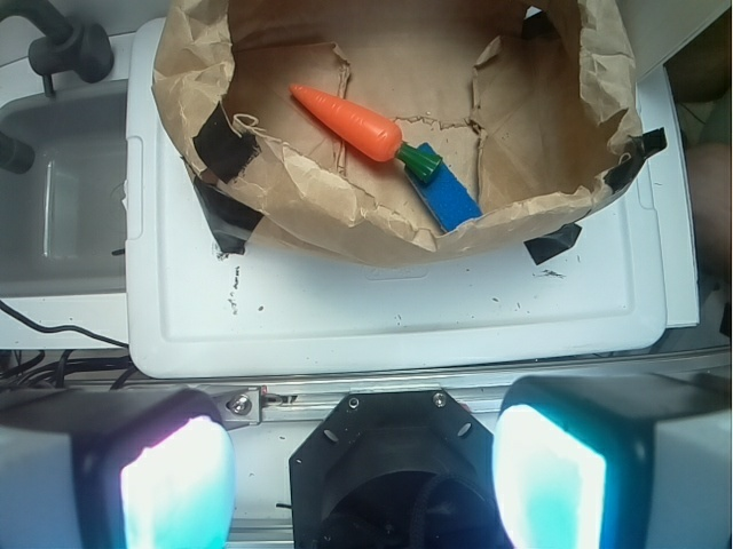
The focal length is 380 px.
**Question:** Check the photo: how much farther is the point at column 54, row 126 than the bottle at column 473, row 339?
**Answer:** The camera can't see the bottle from here.

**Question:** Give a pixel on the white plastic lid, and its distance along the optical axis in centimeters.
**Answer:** column 400, row 310, 27.9 cm

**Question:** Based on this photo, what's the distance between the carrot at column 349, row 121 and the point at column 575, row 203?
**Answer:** 16.3 cm

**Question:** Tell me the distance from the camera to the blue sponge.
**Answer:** 25.8 cm

